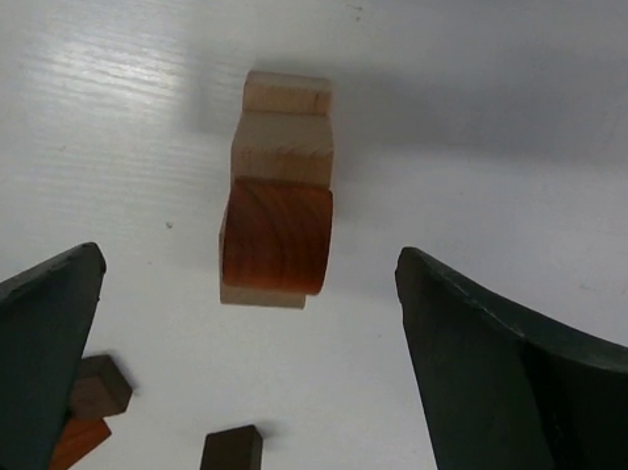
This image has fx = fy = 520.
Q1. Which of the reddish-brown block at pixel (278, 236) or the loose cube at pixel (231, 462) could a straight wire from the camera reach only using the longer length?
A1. the loose cube

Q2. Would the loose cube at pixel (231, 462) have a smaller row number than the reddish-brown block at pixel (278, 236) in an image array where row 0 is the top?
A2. no

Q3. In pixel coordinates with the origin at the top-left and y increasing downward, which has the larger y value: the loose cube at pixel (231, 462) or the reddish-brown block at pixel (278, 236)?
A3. the loose cube

